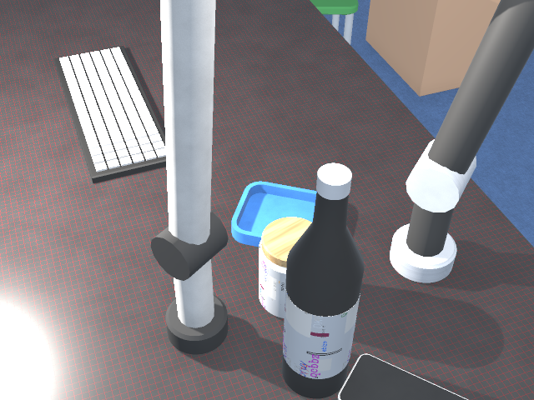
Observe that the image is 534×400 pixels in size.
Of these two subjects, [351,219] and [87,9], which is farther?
[87,9]

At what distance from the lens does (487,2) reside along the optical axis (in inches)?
102.37

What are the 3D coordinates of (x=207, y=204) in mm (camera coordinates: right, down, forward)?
(-59, 5, 680)

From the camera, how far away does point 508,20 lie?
65.1 centimetres

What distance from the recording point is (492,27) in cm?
67.2

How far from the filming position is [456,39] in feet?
8.74

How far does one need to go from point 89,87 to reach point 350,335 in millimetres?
706

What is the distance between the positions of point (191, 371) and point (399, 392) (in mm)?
238

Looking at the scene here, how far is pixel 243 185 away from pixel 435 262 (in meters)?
0.31

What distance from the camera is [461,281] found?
2.977 ft

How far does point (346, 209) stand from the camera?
620 mm

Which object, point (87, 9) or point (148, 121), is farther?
point (87, 9)

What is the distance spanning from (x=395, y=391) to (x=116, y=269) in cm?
38.9

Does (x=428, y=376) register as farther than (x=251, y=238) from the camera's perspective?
No

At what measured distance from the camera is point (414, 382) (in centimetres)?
78.6

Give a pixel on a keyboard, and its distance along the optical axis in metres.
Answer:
(111, 114), 1.140 metres

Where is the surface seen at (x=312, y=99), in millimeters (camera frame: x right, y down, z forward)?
(79, -175, 1207)

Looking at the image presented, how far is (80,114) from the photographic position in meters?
1.14
